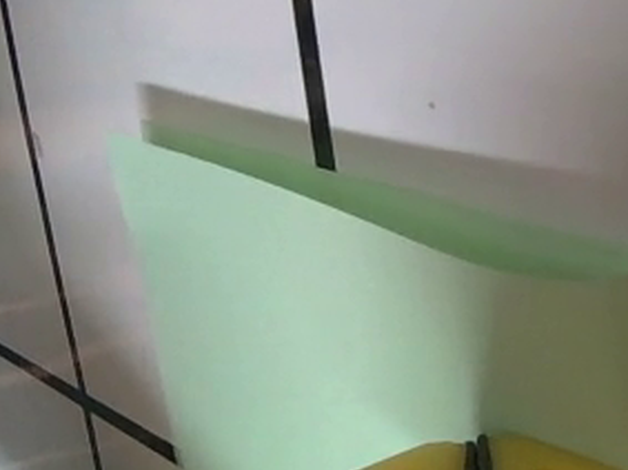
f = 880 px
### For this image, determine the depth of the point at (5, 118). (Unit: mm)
195 mm

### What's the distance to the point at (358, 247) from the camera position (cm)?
10.4 cm

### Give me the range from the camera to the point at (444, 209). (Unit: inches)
3.6 in

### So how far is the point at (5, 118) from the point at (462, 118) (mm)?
135 mm

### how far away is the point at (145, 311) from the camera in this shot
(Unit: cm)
16.2 cm

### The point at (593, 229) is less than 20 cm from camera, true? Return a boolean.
true

